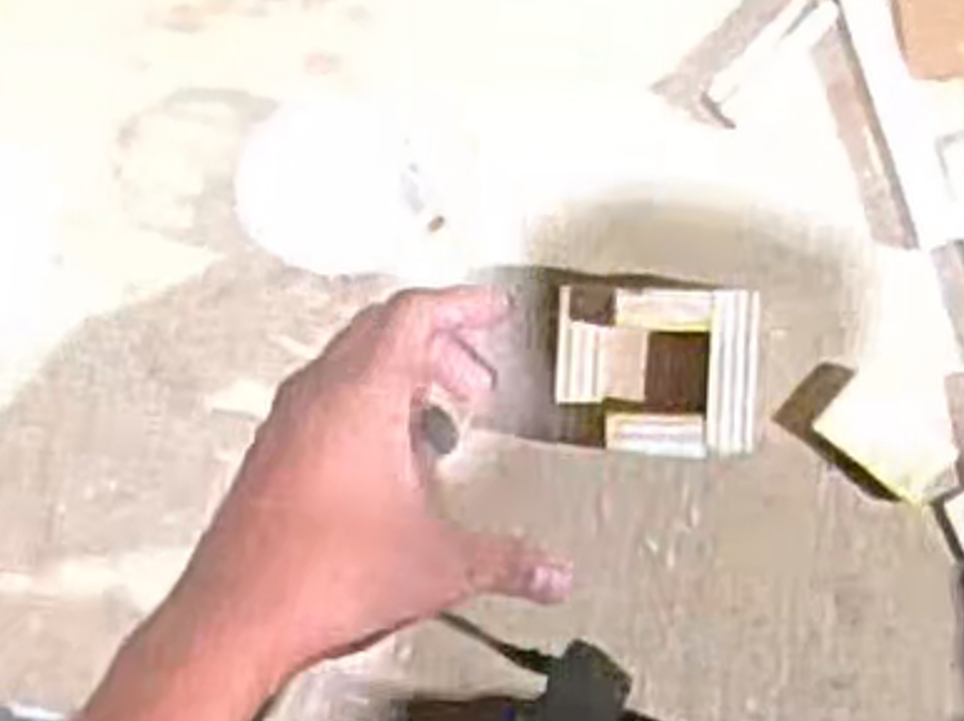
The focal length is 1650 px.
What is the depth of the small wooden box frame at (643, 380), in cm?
64.1
